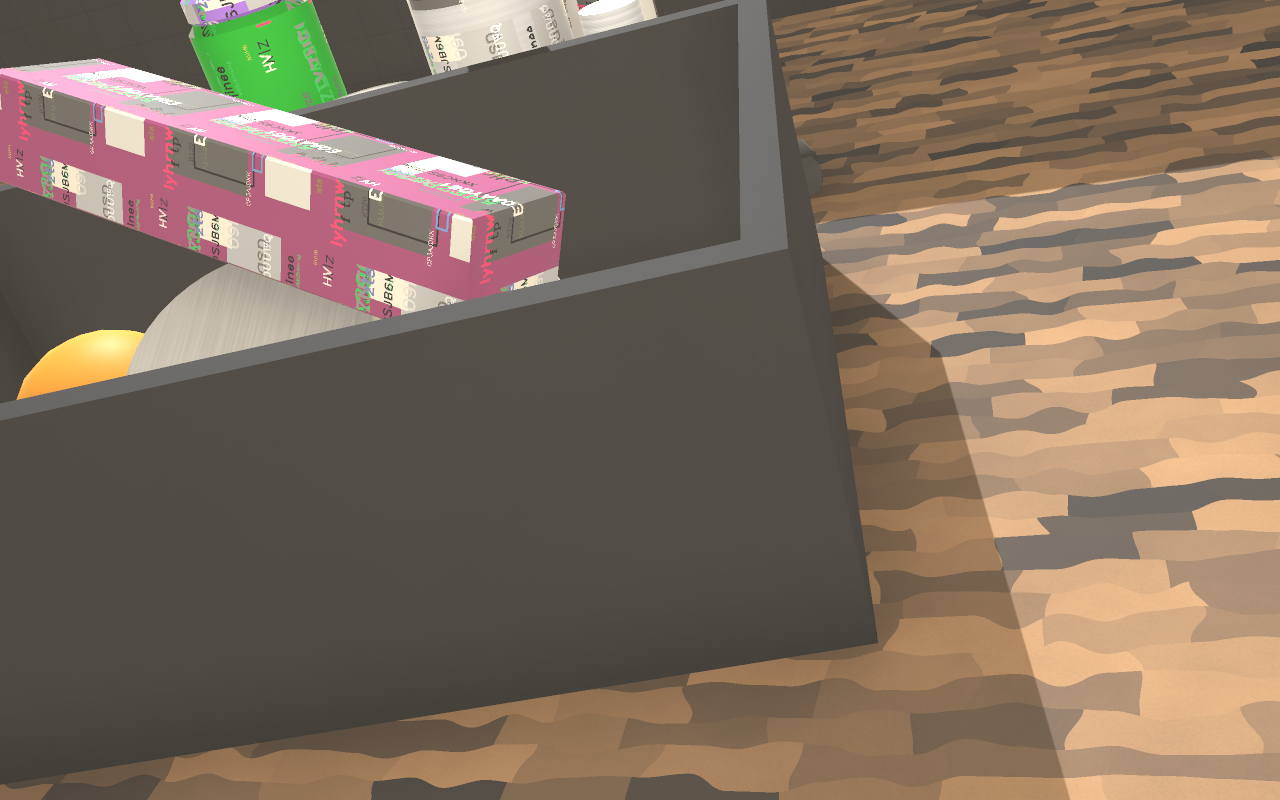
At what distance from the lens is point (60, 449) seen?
0.344 meters

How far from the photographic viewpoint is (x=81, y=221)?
58.5 centimetres

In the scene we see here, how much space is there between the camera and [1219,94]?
0.625 metres

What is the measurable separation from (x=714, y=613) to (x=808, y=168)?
334 mm

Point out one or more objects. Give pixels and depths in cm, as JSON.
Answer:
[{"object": "box", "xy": [274, 189], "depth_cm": 38.7}]

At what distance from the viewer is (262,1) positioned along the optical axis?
727 millimetres

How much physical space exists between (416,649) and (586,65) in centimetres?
26.8

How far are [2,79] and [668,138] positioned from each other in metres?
0.251

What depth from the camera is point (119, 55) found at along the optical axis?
3.764 ft

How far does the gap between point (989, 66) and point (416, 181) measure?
468 millimetres

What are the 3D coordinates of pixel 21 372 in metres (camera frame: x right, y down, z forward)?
(-0.286, -0.013, 0.609)

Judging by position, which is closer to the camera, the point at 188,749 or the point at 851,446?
the point at 188,749

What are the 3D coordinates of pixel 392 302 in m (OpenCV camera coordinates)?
(-0.071, -0.028, 0.377)

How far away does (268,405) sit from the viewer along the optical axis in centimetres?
33.3

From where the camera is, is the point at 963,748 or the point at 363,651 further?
the point at 363,651

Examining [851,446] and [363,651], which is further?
[851,446]

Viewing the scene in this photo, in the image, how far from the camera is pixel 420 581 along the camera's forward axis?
358mm

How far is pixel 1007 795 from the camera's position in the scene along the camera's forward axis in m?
0.304
